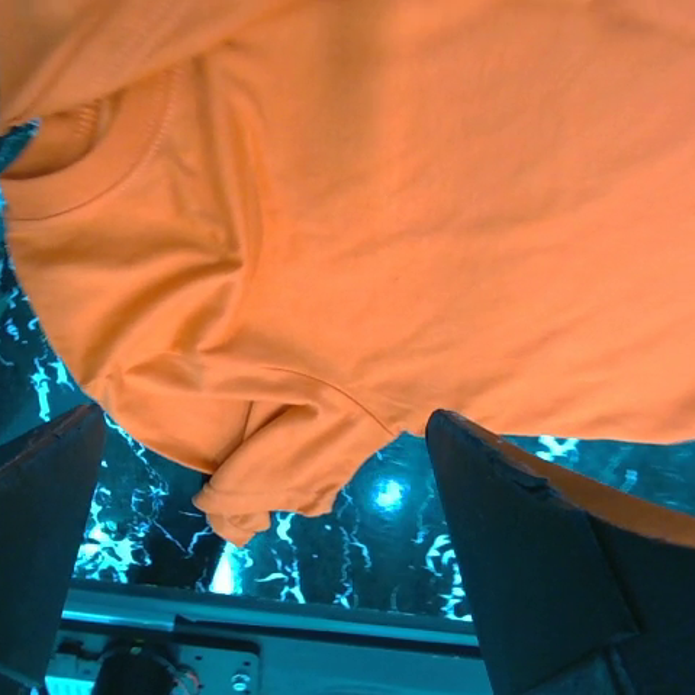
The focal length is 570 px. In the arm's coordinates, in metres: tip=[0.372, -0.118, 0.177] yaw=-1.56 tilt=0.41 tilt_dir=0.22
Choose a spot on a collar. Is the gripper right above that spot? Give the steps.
Collar: at (90, 160)
Spot straight below the gripper: (297, 251)
Offset right in the image ≈ -0.103 m
Offset up in the image ≈ 0.043 m
Image right, in the arm's axes = (cos(yaw), sin(yaw)) = (cos(-1.56), sin(-1.56)) = (0.011, -1.000)
Image up, in the arm's axes = (-sin(yaw), cos(yaw)) = (1.000, 0.011)
Move = offset right * image right + offset up * image up = -0.103 * (0.011, -1.000) + 0.043 * (1.000, 0.011) = (0.042, 0.103) m
Target = tip + move = (0.372, -0.118) + (0.042, 0.103) = (0.414, -0.015) m
Distance to move = sqrt(0.042^2 + 0.103^2) = 0.111 m
Lined up (within 0.02 m)? 0.111 >= 0.02, so no
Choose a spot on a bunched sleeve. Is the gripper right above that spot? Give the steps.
Bunched sleeve: at (272, 479)
Spot straight below the gripper: (297, 251)
Offset right in the image ≈ -0.011 m
Offset up in the image ≈ -0.147 m
Image right, in the arm's axes = (cos(yaw), sin(yaw)) = (cos(-1.56), sin(-1.56)) = (0.011, -1.000)
Image up, in the arm's axes = (-sin(yaw), cos(yaw)) = (1.000, 0.011)
Move = offset right * image right + offset up * image up = -0.011 * (0.011, -1.000) + (-0.147) * (1.000, 0.011) = (-0.147, 0.009) m
Target = tip + move = (0.372, -0.118) + (-0.147, 0.009) = (0.225, -0.109) m
Distance to move = sqrt((-0.147)^2 + 0.009^2) = 0.147 m
Lined up (within 0.02 m)? 0.147 >= 0.02, so no
